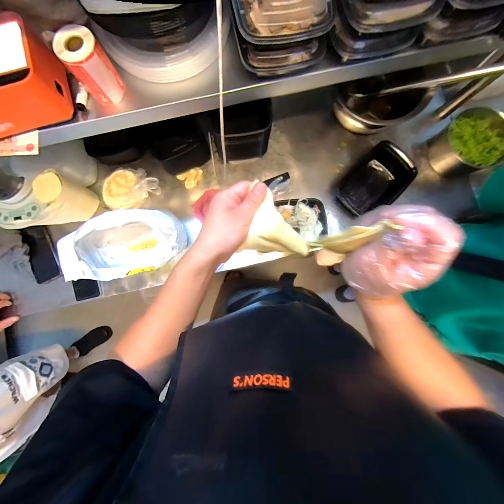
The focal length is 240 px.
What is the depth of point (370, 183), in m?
0.647
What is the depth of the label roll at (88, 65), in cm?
39.0
